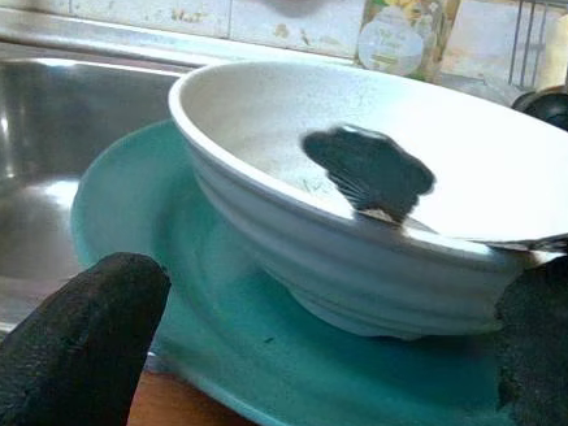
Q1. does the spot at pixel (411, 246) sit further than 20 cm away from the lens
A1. No.

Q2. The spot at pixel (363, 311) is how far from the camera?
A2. The camera is 13.4 cm from the spot at pixel (363, 311).

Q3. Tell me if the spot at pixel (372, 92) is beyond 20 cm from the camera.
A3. Yes.

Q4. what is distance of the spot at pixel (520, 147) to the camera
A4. 22.0 cm, roughly.

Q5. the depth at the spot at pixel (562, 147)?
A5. Close to 20.6 cm.

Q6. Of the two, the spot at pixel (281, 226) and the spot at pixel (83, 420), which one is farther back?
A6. That would be the spot at pixel (281, 226).

